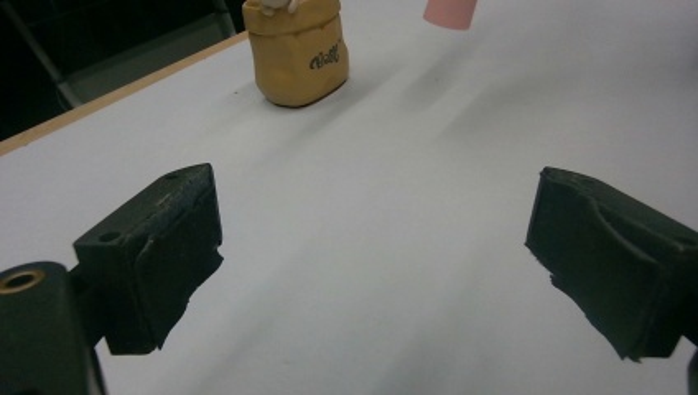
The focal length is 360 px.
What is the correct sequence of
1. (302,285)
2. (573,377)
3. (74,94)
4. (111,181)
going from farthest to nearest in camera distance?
(74,94) > (111,181) > (302,285) > (573,377)

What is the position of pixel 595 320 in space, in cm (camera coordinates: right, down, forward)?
(5.3, 2.7, 7.7)

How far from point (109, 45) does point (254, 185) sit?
5.382 ft

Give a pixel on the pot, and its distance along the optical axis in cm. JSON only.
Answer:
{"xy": [298, 50], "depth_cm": 27.4}

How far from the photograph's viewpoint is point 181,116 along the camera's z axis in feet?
1.087

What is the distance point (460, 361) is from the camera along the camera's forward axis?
0.447 ft

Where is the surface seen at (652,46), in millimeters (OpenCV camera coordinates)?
(255, -127, 298)

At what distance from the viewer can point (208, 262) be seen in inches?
3.44

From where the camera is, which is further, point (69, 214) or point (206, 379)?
point (69, 214)

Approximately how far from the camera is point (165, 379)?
5.82 inches

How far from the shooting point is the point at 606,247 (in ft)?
0.238

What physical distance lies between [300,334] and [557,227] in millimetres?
112

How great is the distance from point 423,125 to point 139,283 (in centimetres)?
22.6

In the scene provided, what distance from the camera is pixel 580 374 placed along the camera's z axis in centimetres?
12.7

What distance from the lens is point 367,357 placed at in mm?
143

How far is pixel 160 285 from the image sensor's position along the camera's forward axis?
0.230 ft

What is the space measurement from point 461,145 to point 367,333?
142 mm

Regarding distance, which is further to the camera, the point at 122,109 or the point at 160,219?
the point at 122,109
